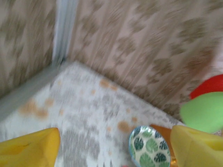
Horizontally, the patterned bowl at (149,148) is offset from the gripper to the right.
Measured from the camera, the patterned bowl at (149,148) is 15.5 inches away.
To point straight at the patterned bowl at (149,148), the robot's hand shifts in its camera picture down.
